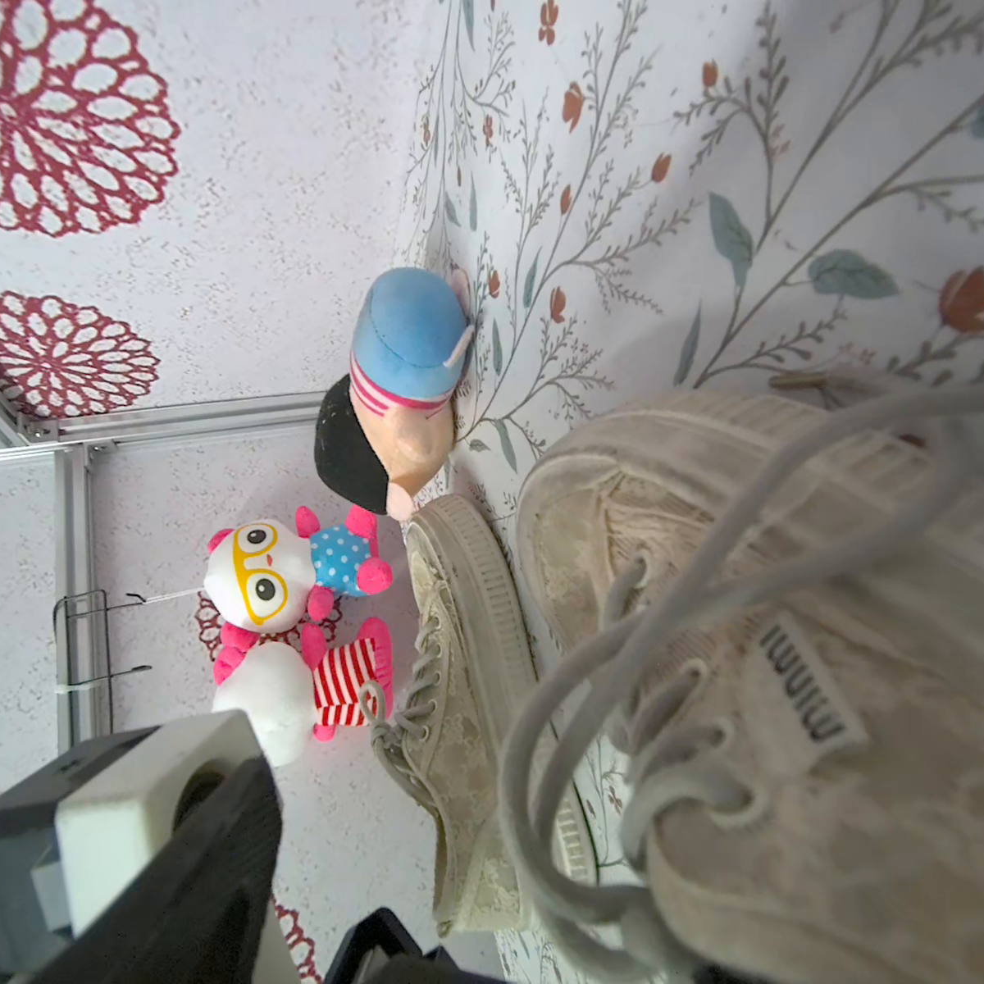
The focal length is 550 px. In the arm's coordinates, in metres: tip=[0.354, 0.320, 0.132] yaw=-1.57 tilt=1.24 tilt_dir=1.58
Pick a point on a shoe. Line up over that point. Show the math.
Shoe: at (475, 678)
Spot straight below the gripper: (935, 643)
Gap right in the image ~ -0.174 m
Gap up in the image ~ -0.162 m
Image right, in the arm's axes = (cos(yaw), sin(yaw)) = (cos(-1.57), sin(-1.57)) = (0.001, -1.000)
Image up, in the arm's axes = (-sin(yaw), cos(yaw)) = (1.000, 0.001)
Move = gap right * image right + gap up * image up = -0.174 * (0.001, -1.000) + (-0.162) * (1.000, 0.001) = (-0.162, 0.174) m
Target = tip + move = (0.354, 0.320) + (-0.162, 0.174) = (0.192, 0.494) m
Length of the move = sqrt((-0.162)**2 + 0.174**2) = 0.238 m
Lined up to begin with (within 0.02 m)? 0.238 >= 0.02, so no
